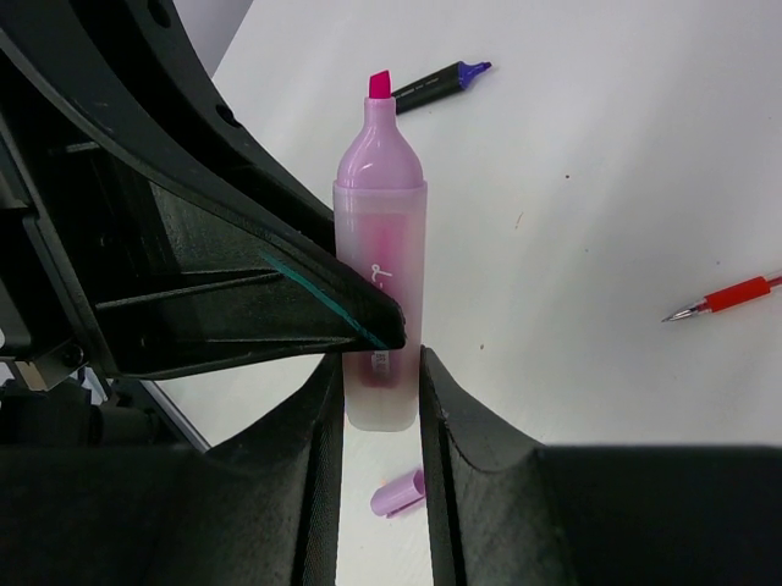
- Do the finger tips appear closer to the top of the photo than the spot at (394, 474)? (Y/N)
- Y.
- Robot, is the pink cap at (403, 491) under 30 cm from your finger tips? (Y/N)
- Y
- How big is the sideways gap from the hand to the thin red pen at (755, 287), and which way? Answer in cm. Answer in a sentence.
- It comes to 20.3 cm right.
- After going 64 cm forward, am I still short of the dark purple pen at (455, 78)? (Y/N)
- N
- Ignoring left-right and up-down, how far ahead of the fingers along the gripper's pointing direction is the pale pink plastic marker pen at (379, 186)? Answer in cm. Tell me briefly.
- Looks like 1.1 cm.
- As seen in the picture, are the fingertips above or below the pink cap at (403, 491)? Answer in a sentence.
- In the picture, the fingertips are above the pink cap at (403, 491).
